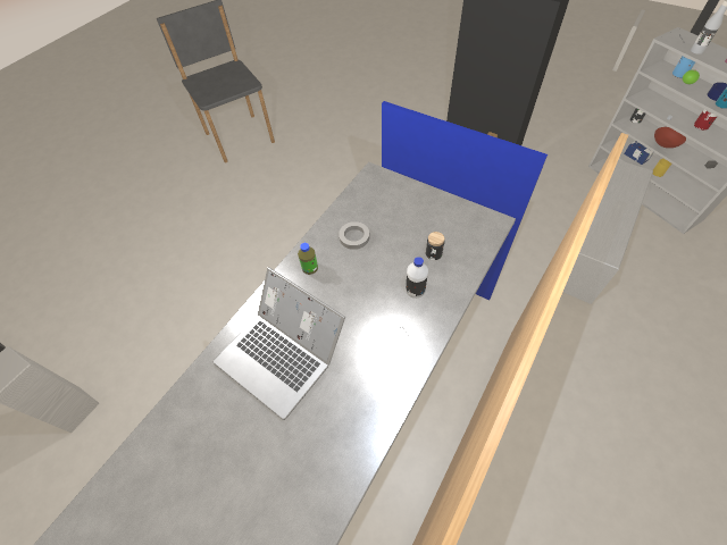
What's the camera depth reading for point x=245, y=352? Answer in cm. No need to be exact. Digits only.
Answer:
136
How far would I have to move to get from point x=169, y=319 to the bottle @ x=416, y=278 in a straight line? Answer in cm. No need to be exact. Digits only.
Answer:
163
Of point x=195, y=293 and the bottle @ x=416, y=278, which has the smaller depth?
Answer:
bottle @ x=416, y=278
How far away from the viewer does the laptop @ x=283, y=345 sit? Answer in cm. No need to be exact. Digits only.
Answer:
136
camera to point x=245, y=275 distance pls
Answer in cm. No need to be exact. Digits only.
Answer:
253
